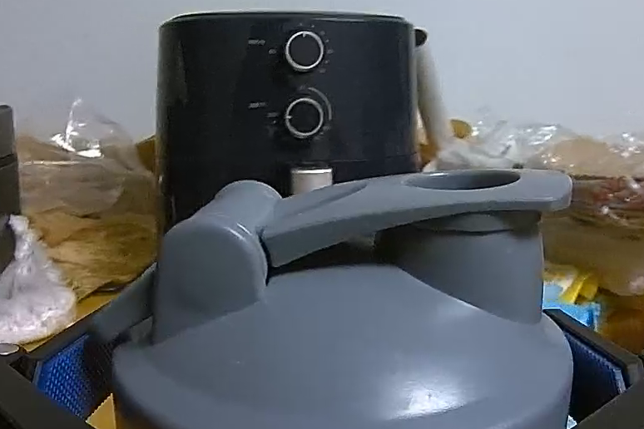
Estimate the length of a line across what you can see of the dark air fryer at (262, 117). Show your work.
Real size ≈ 24.5 cm
Opposite edges: (158, 120), (414, 114)
Apparent size = √((414 − 158)² + (120 − 114)²) = 256 px
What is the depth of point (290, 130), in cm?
52.0
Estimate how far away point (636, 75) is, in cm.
113.0
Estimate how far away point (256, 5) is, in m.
0.953
